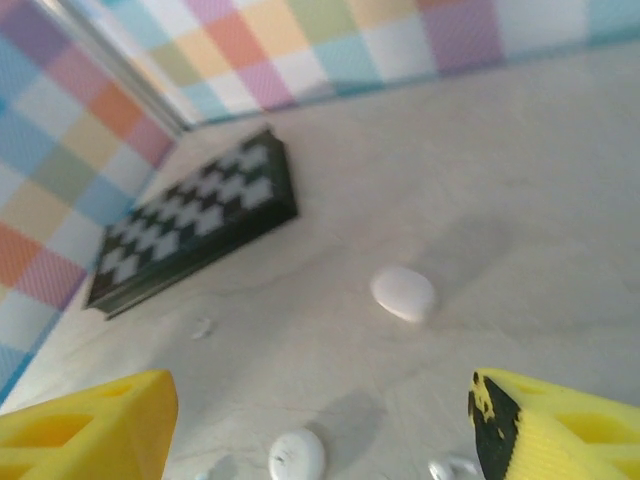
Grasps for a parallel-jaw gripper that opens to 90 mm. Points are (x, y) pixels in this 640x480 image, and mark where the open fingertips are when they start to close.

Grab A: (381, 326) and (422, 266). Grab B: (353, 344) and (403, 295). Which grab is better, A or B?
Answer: A

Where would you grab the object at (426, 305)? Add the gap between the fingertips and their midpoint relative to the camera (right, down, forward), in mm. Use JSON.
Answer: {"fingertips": [[392, 328], [422, 270]], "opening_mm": 63, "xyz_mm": [86, 53, 364]}

